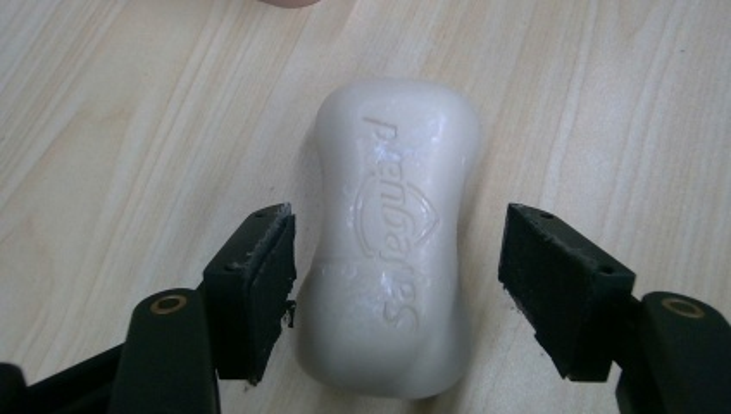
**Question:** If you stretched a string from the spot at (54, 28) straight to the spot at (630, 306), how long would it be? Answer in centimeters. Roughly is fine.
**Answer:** That's roughly 21 cm.

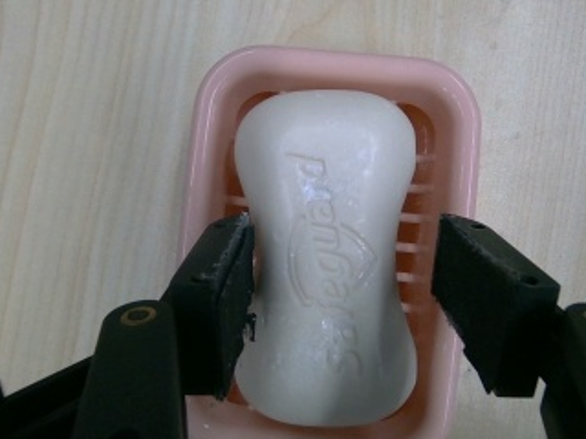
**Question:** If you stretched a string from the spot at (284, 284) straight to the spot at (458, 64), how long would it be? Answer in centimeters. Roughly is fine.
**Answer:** That's roughly 11 cm.

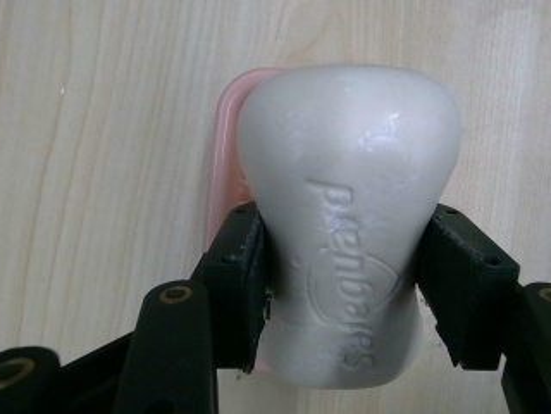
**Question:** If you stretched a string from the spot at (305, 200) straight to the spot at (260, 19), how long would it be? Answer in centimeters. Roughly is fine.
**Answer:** That's roughly 15 cm.

